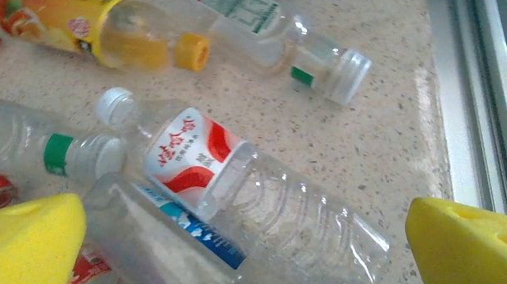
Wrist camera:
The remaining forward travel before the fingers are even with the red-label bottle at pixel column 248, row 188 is 0.09 meters.
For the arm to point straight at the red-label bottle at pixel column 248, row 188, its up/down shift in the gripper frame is 0.07 meters down.
